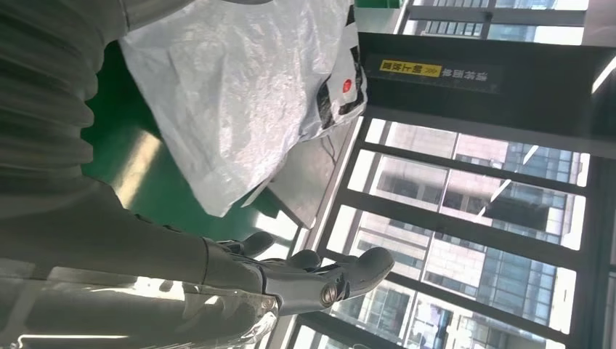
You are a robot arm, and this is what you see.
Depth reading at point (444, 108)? 52.2 cm
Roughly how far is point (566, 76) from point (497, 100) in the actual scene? 10.2 cm
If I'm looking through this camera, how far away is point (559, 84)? 47.7 cm
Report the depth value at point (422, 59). 56.9 cm
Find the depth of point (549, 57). 49.8 cm
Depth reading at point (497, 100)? 49.8 cm
